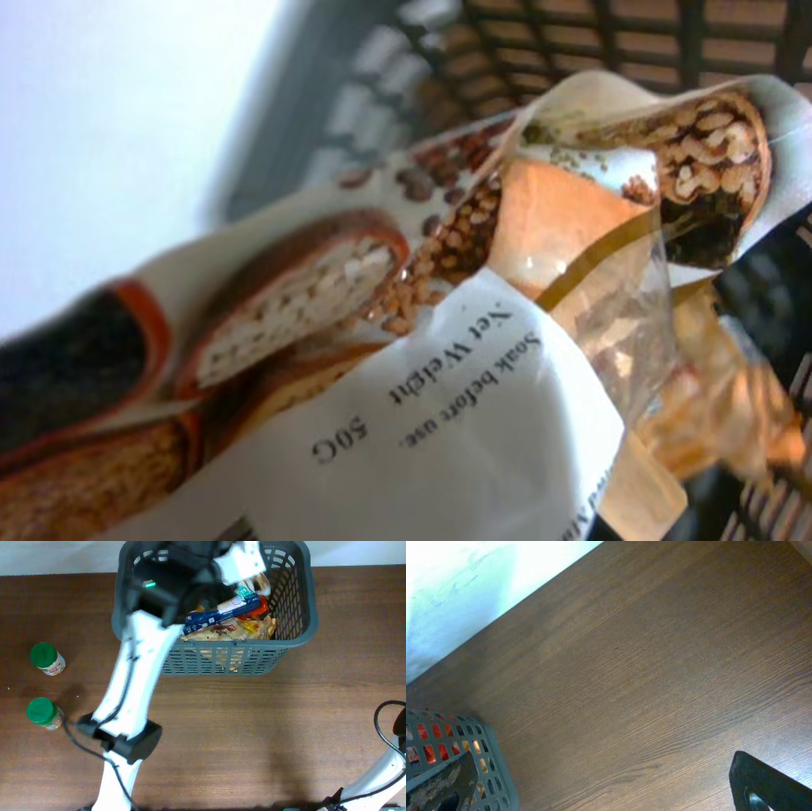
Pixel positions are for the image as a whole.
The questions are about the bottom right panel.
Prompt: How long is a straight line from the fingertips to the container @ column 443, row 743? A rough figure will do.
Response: 37 cm

